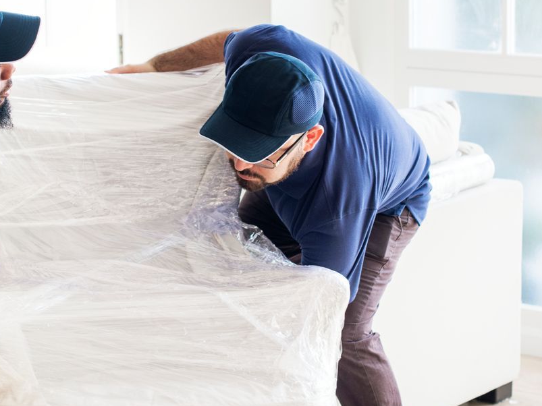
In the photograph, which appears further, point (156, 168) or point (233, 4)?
point (233, 4)

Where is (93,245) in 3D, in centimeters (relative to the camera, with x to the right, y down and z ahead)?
(-31, 8, 214)

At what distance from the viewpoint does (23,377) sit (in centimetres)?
184

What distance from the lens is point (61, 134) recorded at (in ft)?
7.21

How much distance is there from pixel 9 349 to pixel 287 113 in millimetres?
554

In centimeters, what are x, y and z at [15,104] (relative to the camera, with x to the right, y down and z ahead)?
(-47, -18, 221)

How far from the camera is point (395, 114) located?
223 cm

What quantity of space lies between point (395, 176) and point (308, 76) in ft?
1.18

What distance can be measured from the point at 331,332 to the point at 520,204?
1124 mm

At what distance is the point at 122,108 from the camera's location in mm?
2248

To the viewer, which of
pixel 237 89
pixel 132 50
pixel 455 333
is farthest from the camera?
pixel 132 50

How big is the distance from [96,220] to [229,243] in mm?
245

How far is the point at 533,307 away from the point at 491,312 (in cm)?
47

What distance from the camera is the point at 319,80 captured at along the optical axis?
1.91 meters

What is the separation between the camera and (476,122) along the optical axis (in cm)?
333

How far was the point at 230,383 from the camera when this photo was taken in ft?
6.27

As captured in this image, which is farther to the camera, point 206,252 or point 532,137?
point 532,137

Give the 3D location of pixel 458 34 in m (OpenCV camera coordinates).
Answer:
(0.51, -0.46, 3.32)

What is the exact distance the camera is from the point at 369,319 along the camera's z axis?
230cm

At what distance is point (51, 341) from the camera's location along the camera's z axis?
186 cm

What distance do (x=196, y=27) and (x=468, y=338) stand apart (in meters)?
1.15

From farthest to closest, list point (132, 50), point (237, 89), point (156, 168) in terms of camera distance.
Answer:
point (132, 50), point (156, 168), point (237, 89)

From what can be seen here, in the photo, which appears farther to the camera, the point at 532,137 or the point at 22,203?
the point at 532,137
